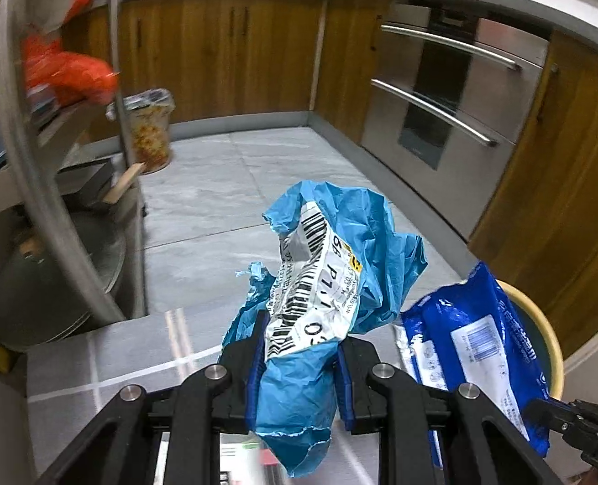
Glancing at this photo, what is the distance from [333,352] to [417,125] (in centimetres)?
86.8

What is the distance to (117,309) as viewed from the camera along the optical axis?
1.026 ft

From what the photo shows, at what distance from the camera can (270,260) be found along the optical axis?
727 millimetres

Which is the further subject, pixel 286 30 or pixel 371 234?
pixel 286 30

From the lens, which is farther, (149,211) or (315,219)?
(149,211)

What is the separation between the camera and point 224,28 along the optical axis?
93.2 cm

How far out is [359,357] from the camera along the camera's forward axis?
3.31 inches

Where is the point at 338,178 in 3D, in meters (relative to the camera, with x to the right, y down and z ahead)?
(0.156, -0.250, 1.076)

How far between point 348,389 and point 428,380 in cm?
14.8

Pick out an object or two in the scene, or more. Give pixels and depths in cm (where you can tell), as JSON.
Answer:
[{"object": "steel shelf rack", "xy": [22, 143]}, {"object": "barcode label", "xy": [323, 281], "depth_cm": 9.6}, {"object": "patterned bin", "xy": [149, 130], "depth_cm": 87.7}, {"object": "oven", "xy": [450, 94], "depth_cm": 61.1}]

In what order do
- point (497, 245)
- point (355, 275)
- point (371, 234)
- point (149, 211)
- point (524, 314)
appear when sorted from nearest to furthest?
1. point (355, 275)
2. point (371, 234)
3. point (524, 314)
4. point (497, 245)
5. point (149, 211)

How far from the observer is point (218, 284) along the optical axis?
654mm

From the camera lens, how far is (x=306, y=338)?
8.2cm

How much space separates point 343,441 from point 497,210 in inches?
24.91

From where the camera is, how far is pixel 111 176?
1.866 ft

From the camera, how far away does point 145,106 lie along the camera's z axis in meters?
0.804

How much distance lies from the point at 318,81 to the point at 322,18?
34.8 cm

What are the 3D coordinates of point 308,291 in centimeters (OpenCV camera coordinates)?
(0.3, 1.6, 9.2)
